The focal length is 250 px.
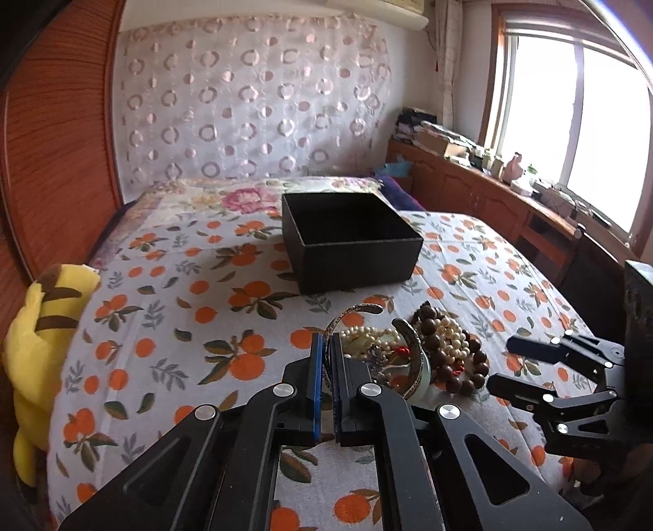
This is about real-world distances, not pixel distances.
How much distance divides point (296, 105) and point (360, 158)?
0.75 m

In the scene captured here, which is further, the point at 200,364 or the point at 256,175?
the point at 256,175

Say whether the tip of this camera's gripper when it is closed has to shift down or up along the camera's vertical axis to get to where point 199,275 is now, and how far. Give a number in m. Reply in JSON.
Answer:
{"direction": "up", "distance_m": 0.037}

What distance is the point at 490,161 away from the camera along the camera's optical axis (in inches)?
55.81

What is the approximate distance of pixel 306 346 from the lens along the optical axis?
7.82 inches

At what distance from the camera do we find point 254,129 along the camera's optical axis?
5.579ft

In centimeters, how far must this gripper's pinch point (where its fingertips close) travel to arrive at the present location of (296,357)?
6.9

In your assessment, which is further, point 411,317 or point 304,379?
point 411,317

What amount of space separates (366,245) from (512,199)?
1373 mm

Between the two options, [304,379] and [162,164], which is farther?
[162,164]

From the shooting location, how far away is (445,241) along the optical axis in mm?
369

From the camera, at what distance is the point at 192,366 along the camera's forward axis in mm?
169

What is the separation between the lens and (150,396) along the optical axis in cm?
14.0

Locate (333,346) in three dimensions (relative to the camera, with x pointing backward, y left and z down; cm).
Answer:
(-10.8, -0.3, 3.0)

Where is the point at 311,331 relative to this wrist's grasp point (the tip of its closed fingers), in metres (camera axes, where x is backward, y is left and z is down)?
(-0.081, 0.012, 0.011)

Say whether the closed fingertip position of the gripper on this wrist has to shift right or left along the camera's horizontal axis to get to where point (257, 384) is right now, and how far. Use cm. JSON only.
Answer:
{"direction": "left", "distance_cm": 4.9}

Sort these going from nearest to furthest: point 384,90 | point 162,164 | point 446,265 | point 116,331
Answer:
point 116,331, point 446,265, point 162,164, point 384,90

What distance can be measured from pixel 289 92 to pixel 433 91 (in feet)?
4.26

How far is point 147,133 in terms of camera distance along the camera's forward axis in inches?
54.05

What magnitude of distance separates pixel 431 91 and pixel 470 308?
96.45 inches

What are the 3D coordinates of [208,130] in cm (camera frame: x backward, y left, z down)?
(-157.2, 92.8, -116.7)

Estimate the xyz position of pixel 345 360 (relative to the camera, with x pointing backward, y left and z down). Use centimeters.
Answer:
(-9.7, -0.8, 3.3)

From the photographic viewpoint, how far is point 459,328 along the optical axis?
195 mm

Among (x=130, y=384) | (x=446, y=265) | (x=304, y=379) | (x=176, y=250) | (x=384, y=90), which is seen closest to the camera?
(x=304, y=379)

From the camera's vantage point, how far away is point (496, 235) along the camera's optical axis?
0.43m

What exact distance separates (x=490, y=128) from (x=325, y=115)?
1.38m

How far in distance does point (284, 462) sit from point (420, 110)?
243.8 centimetres
